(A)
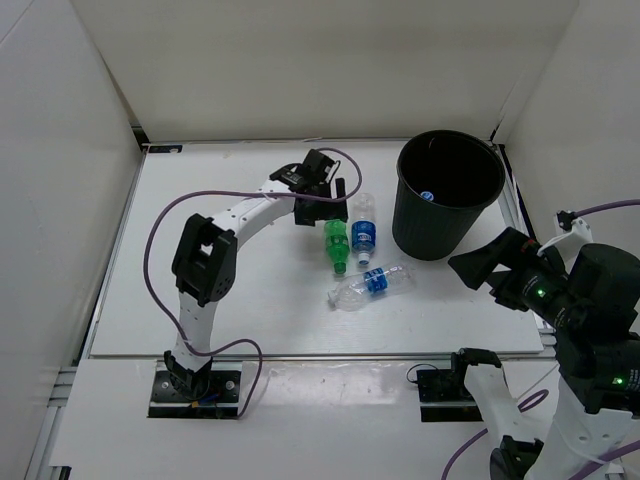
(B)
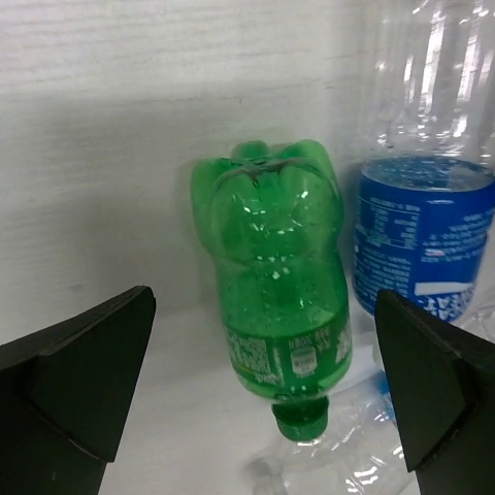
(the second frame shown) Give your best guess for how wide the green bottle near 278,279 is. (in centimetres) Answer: roughly 5.6 centimetres
